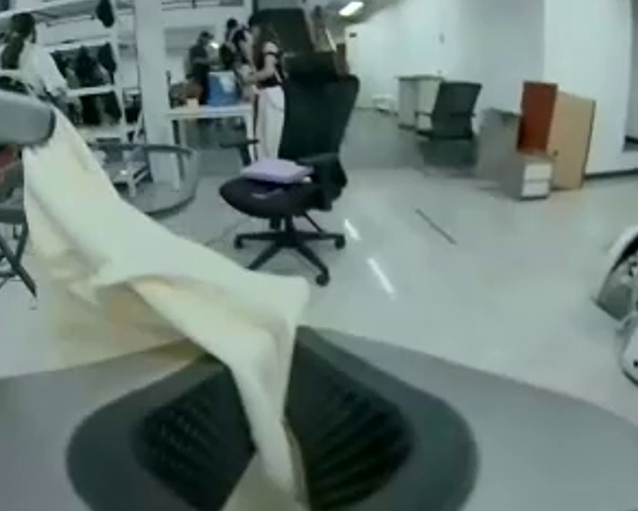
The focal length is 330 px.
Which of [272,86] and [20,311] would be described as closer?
[20,311]

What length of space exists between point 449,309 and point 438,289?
0.154 meters

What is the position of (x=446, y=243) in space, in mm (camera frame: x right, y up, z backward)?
(798, 54, -2032)

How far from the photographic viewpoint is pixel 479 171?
306.3cm

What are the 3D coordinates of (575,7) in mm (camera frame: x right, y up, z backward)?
(2563, 2157, -2130)

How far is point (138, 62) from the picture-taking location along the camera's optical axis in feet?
8.497

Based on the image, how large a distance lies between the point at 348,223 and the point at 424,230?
52.2 centimetres

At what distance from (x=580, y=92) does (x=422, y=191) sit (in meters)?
1.965

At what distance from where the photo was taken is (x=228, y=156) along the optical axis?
3418 mm

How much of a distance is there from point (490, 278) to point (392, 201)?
117.2cm

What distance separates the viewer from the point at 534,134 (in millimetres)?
2651

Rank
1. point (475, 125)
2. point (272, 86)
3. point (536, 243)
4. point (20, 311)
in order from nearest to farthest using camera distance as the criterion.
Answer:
point (20, 311), point (536, 243), point (272, 86), point (475, 125)

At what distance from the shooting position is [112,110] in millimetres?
2393

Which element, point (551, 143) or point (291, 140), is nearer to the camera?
point (291, 140)

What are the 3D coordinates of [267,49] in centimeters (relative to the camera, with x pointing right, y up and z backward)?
(-40.0, 162.8, -224.2)

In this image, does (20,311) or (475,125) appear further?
(475,125)

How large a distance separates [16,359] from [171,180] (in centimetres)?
249.1

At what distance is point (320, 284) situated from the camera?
167.9cm

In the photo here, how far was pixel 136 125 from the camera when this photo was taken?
9.180 ft

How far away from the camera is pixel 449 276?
172.1cm

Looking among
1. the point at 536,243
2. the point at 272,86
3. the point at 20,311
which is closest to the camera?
the point at 20,311

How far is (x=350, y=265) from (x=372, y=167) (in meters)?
2.050

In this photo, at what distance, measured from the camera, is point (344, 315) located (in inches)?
58.58
